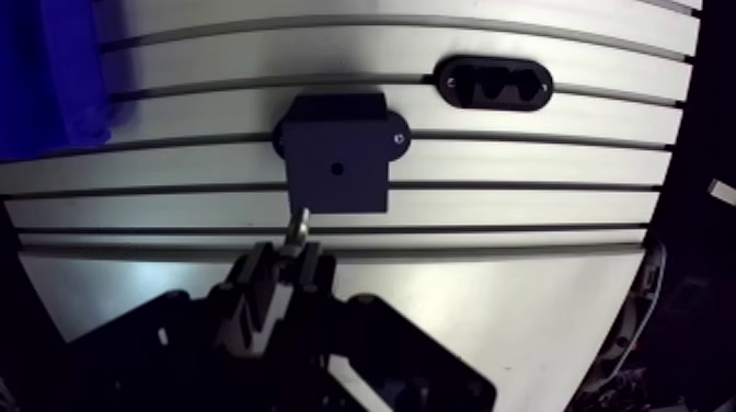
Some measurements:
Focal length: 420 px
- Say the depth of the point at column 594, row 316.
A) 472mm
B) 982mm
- A) 472mm
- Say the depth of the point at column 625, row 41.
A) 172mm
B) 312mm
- B) 312mm
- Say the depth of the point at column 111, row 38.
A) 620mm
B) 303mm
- B) 303mm
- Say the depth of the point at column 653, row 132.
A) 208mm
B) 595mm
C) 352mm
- C) 352mm
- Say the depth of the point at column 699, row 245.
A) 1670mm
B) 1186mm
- A) 1670mm
